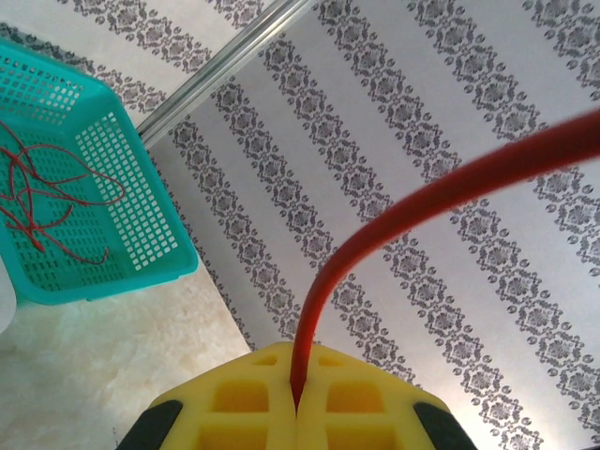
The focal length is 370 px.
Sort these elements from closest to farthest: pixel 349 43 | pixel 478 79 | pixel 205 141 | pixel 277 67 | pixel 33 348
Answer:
pixel 33 348, pixel 478 79, pixel 349 43, pixel 277 67, pixel 205 141

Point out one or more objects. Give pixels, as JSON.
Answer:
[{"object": "thin red cable", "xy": [394, 220]}, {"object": "teal plastic mesh basket", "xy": [141, 216]}]

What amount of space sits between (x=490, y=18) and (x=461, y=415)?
68.8cm

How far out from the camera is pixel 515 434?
24.94 inches

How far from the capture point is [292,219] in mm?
747

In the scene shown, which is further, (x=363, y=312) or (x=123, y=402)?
(x=363, y=312)

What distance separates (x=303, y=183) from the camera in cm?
73.3

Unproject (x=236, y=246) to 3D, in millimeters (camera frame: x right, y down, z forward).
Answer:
(-122, 39, 794)

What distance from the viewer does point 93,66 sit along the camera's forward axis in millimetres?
611

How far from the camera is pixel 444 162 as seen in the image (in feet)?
2.100

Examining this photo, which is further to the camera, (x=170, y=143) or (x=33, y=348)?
(x=170, y=143)

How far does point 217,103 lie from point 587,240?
721 millimetres

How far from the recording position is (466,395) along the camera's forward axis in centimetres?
65.6

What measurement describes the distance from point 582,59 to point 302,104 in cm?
45.7

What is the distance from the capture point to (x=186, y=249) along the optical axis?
547mm

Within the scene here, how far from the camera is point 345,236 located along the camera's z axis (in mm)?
712

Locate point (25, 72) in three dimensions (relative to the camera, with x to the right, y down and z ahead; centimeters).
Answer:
(-36.3, -21.1, 49.4)

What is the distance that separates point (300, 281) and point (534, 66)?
54.9 centimetres
